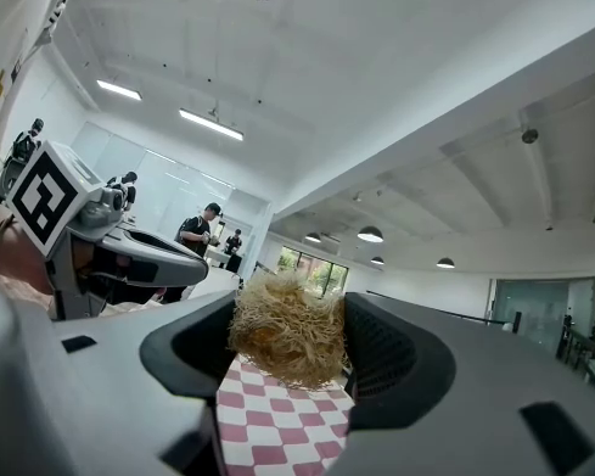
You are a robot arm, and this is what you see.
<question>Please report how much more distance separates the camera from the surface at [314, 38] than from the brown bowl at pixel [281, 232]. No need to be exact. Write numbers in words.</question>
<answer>brown bowl not visible</answer>
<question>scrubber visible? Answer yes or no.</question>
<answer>yes</answer>
